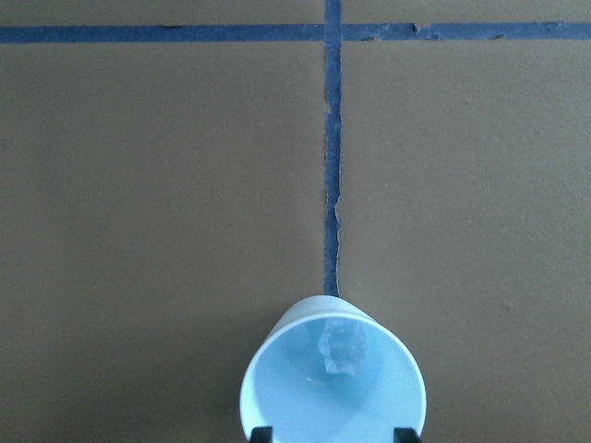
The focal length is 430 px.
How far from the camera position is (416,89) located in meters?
0.25

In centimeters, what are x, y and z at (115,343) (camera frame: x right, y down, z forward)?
(-11.0, 7.5, 25.9)

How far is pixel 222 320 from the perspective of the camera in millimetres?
258

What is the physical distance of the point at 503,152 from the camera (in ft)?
0.83

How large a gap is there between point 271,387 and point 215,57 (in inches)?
7.44

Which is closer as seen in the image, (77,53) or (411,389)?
(411,389)

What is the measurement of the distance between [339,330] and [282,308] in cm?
3.6

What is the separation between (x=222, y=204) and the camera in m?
0.26

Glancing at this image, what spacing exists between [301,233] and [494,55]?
0.15 m

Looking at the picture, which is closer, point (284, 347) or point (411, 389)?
point (411, 389)

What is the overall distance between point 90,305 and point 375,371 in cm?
17.2

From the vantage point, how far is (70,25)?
25.0 centimetres

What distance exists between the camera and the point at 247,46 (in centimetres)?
25.1

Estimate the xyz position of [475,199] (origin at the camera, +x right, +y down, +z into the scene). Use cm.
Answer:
(10.6, -1.2, 25.5)

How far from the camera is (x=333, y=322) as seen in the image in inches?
9.90

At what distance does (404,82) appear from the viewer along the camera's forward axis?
251 millimetres

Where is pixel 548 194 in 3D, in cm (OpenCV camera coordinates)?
(15.0, -1.5, 25.5)

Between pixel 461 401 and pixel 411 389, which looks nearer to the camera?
pixel 411 389

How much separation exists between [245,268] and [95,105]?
13.1cm

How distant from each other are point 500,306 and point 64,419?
0.27m

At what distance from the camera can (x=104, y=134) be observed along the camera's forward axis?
9.95 inches
